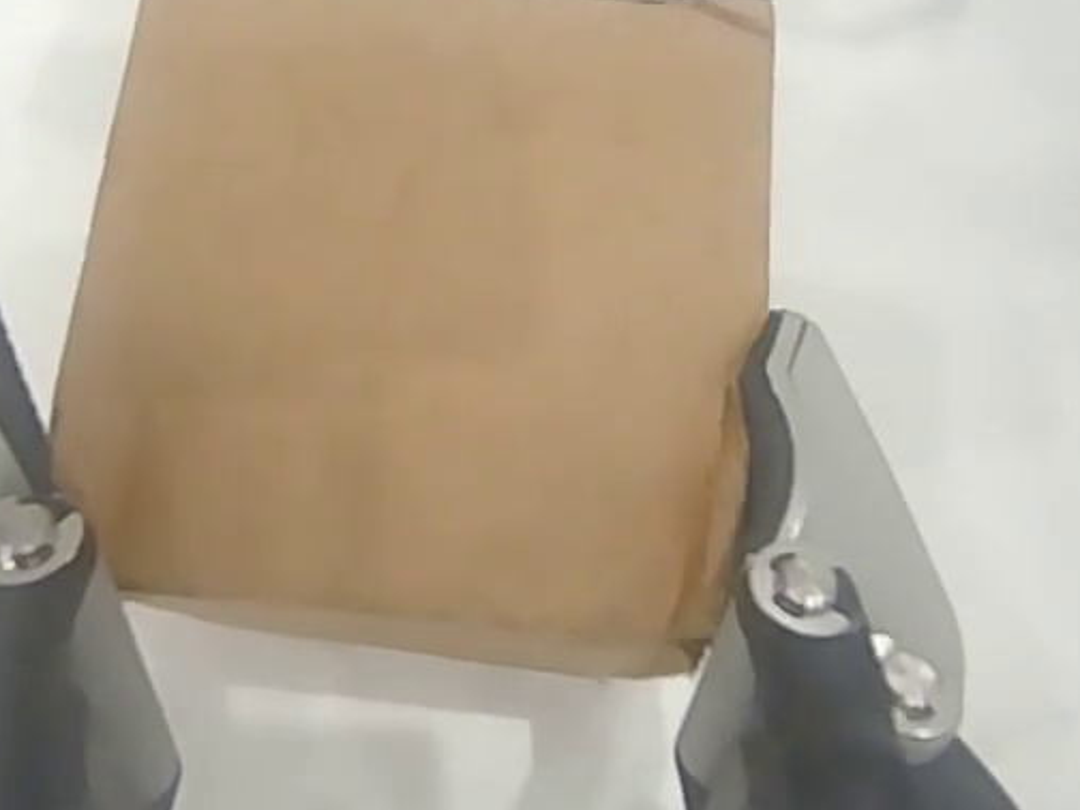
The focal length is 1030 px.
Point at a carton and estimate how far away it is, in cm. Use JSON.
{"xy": [421, 311], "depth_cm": 12.0}
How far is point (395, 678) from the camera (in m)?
0.18
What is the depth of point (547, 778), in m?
0.17
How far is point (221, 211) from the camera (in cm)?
12.5
